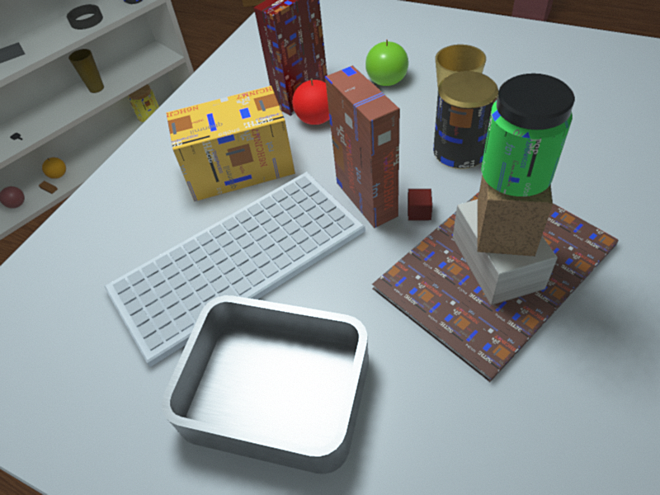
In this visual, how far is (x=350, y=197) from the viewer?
0.72 m

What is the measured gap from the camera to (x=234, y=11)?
7.583 feet

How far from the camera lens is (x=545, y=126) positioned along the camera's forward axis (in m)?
0.44

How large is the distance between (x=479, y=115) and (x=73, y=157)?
1.51 metres

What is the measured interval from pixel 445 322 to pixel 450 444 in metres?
0.13

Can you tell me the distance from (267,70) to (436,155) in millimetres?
284

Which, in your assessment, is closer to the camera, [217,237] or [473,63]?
[217,237]

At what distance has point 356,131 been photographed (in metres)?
0.60

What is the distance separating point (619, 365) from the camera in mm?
553

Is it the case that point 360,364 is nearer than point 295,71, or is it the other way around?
point 360,364

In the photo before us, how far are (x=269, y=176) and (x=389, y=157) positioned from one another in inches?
8.27

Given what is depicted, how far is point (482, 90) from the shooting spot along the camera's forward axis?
26.52 inches

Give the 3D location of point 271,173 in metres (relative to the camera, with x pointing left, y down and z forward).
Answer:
(0.082, -0.103, 0.755)

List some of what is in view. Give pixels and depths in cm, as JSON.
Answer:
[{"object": "block", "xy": [419, 204], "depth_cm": 67.3}, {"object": "box", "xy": [365, 143], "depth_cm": 59.8}, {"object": "jar", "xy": [527, 134], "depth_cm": 44.5}]

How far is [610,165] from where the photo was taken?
72.6cm

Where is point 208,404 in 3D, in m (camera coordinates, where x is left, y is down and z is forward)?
(0.126, 0.163, 0.563)

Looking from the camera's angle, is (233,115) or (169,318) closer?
(169,318)

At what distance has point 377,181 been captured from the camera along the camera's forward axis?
632 millimetres
